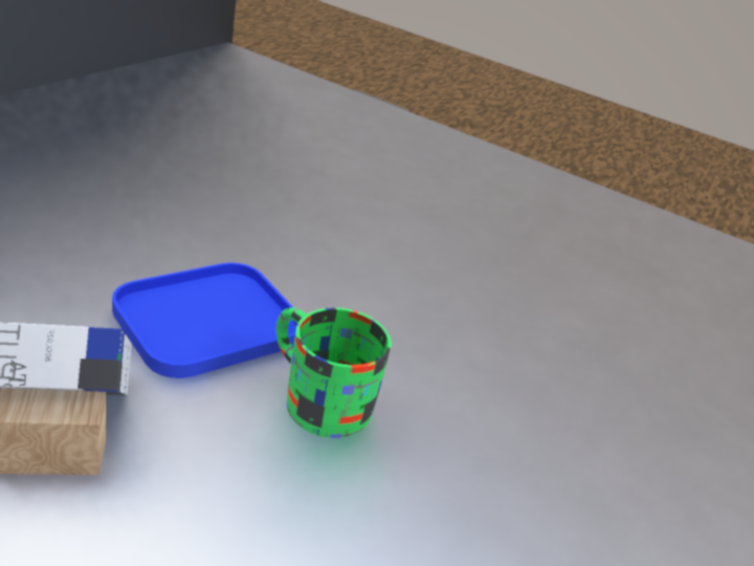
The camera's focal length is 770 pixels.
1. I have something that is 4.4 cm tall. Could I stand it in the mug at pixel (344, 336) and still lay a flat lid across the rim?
Yes
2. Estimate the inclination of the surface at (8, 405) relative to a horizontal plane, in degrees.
0 degrees
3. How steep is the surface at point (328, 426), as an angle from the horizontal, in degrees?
87 degrees
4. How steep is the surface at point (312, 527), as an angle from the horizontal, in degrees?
0 degrees
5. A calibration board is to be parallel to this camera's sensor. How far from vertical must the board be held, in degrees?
32 degrees
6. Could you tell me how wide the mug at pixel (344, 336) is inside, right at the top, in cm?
6.8 cm
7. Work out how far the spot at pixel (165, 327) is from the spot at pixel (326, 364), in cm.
18.0 cm
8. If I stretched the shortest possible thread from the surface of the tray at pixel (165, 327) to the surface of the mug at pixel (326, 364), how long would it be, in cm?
1.6 cm
